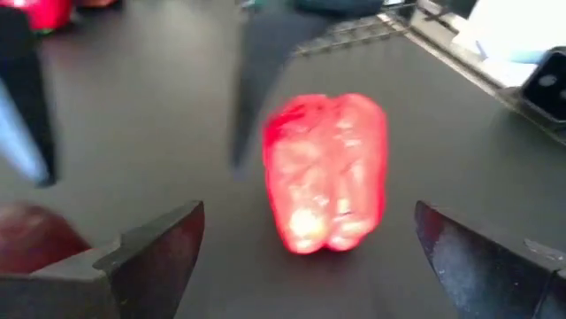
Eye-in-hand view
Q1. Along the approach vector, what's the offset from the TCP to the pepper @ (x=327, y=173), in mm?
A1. Roughly 18 mm.

